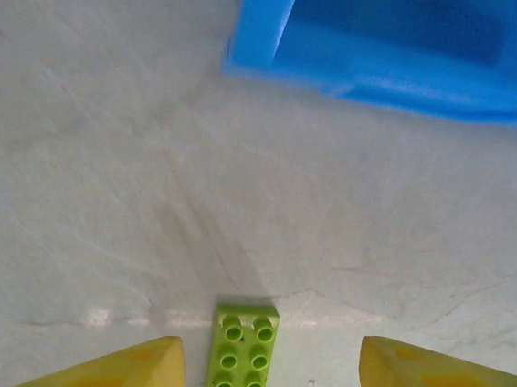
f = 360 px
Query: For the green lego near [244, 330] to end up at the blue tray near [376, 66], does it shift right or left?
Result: right
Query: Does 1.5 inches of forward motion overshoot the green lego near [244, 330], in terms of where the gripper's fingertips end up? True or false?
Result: false
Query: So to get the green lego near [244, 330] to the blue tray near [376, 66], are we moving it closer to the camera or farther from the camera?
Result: closer
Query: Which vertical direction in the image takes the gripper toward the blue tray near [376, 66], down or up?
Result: up
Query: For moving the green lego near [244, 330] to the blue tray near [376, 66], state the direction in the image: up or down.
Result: up
